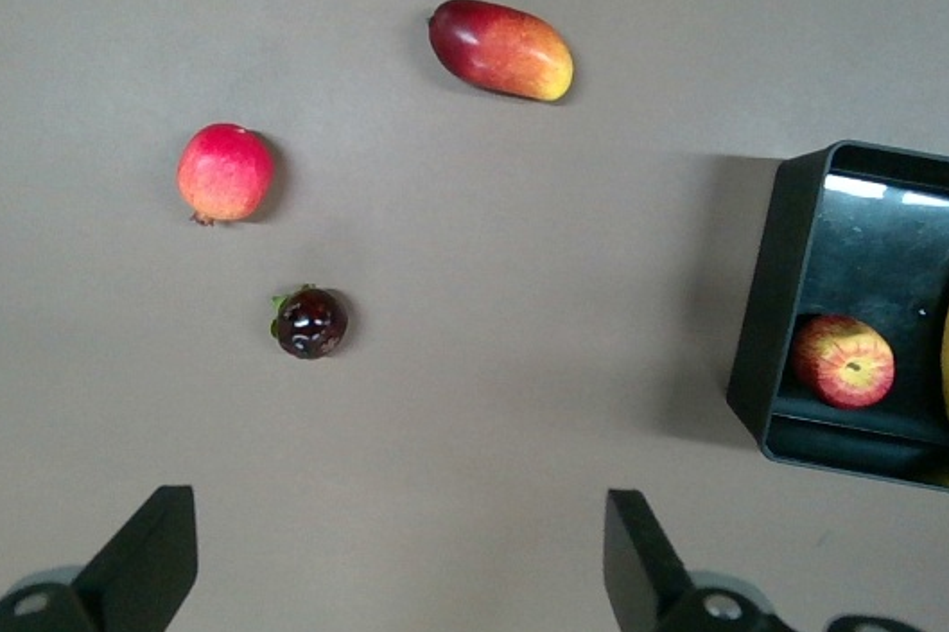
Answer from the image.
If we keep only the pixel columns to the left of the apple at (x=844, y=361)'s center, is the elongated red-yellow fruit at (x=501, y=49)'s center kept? Yes.
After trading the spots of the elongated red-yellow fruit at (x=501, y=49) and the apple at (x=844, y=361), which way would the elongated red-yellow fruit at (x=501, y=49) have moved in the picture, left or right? Right.
